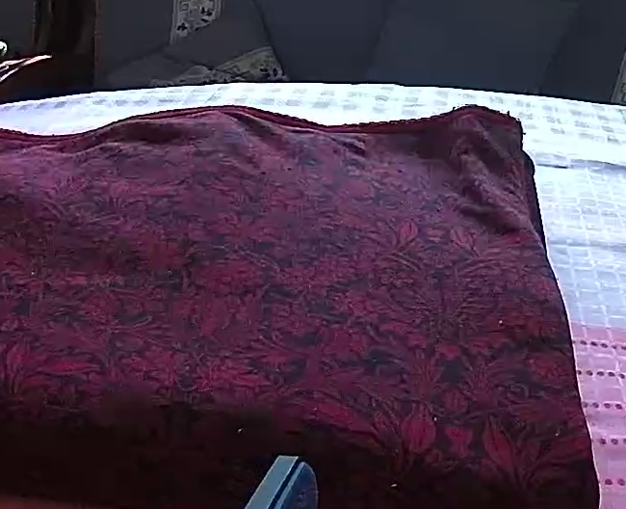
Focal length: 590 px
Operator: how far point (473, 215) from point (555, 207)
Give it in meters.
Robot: 0.12
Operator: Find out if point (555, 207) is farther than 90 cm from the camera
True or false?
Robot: false
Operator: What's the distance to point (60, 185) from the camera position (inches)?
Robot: 12
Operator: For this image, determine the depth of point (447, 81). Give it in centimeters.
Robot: 111
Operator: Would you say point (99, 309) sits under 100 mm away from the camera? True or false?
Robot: false
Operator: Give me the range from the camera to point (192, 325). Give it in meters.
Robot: 0.22
